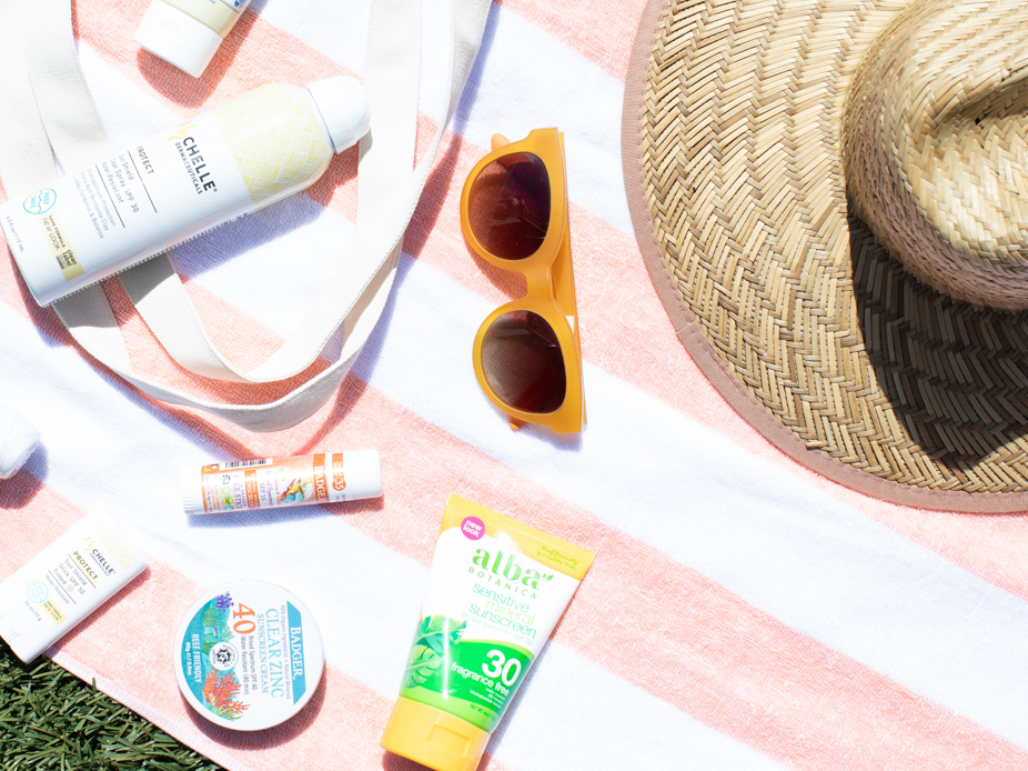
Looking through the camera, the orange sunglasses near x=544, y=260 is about 625 mm away.
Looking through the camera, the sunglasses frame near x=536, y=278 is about 629 mm away.
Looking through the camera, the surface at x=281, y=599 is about 645 mm away.
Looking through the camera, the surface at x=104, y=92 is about 666 mm away.
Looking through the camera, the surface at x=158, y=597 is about 661 mm away.
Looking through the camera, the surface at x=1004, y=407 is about 576 mm away.
